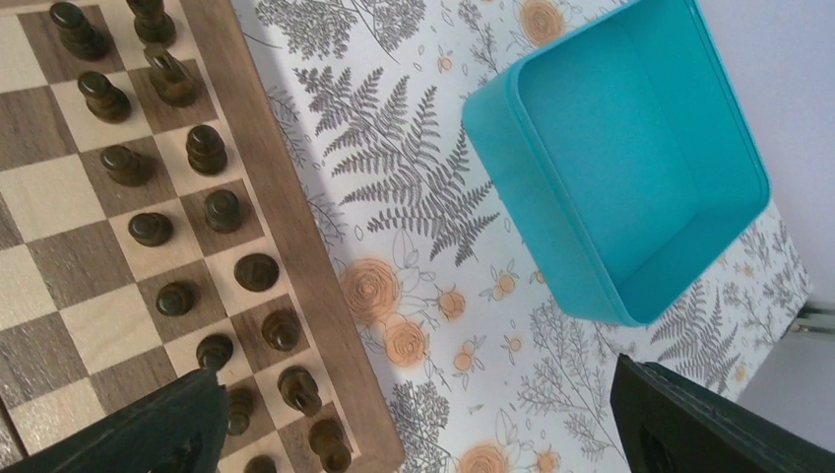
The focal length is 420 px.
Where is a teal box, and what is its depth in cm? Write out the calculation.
Location: (607, 128)
Endpoints: (564, 36), (694, 280)
Apparent size = √((694 − 564)² + (280 − 36)²) = 276 px
True size ≈ 20.1 cm
Depth = focal length × true size / apparent size = 420 × 20.1 / 276 = 30.6 cm
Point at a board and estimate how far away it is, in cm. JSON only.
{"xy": [94, 350], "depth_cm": 18.2}
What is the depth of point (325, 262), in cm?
22.3
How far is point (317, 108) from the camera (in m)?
0.250
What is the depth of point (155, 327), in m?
0.191
